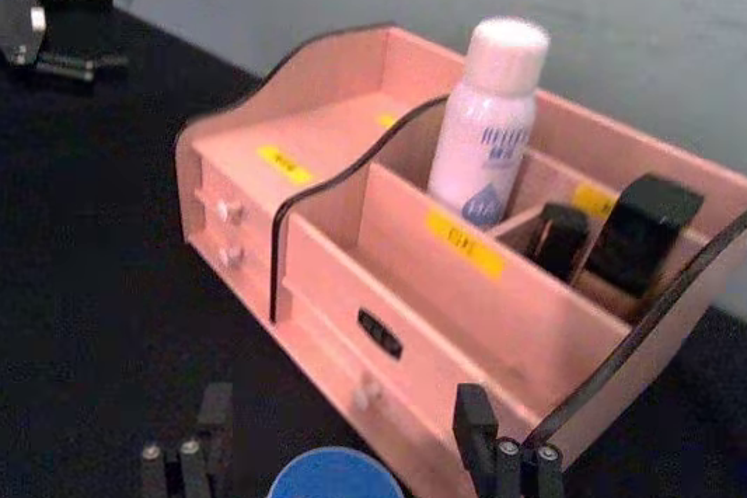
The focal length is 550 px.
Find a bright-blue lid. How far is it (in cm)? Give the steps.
Position in the image: (330, 479)
Opposite edges: (272, 487), (394, 478)
Span in the image = √((394 - 272)² + (487 - 478)²) = 122 px
Real span ≈ 4.9 cm
Depth = focal length × real span / span in the image = 550 × 4.9 / 122 = 22.1 cm
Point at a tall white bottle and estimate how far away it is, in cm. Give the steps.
Position in the image: (488, 119)
Opposite edges: (457, 210), (521, 20)
Span in the image = √((521 - 457)² + (210 - 20)²) = 200 px
Real span ≈ 9.8 cm
Depth = focal length × real span / span in the image = 550 × 9.8 / 200 = 26.9 cm
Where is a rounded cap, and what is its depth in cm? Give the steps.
Position in the image: (508, 46)
Opposite edges: (470, 47), (542, 65)
Span in the image = √((542 - 470)² + (65 - 47)²) = 74 px
Real span ≈ 3.4 cm
Depth = focal length × real span / span in the image = 550 × 3.4 / 74 = 25.3 cm
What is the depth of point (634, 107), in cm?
38.9
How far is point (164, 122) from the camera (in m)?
0.56
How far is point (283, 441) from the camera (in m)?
0.29
